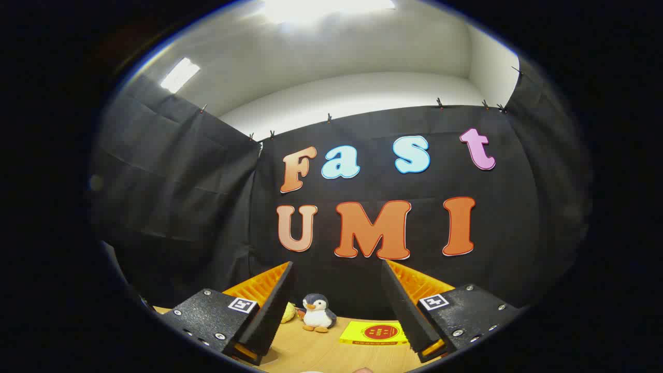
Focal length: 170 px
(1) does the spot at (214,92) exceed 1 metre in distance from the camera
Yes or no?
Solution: Yes.
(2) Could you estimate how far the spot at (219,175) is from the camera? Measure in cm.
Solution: Roughly 101.8 centimetres.
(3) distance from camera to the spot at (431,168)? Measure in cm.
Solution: Roughly 74.9 centimetres.
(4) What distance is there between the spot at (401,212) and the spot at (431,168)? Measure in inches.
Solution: Roughly 11.7 inches.
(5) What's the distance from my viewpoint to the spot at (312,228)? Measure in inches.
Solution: Roughly 36.7 inches.
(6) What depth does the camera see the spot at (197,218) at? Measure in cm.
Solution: Roughly 79.9 centimetres.
